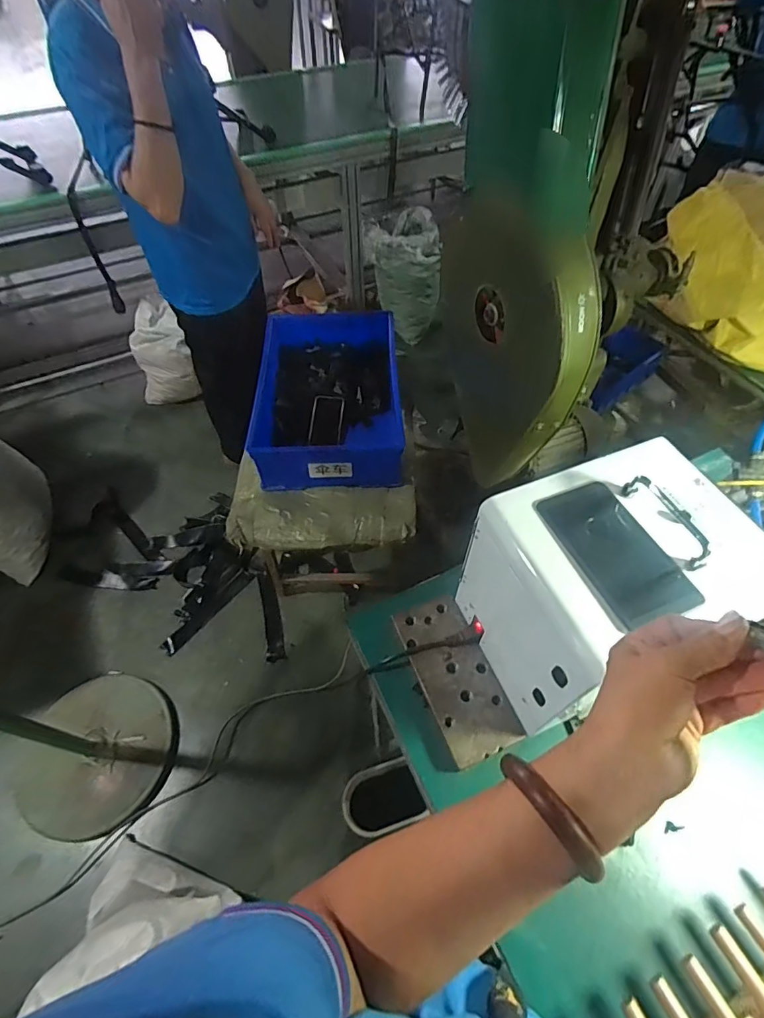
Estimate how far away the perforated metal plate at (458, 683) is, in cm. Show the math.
Edges: (425, 603), (492, 755)
True size ≈ 23.4 cm
Size in the image = √((492 − 425)² + (755 − 603)²) = 166 px
Focal length ≈ 470 px
Distance = focal length × true size ÷ size in the image = 470 × 23.4 ÷ 166 = 66.3 cm
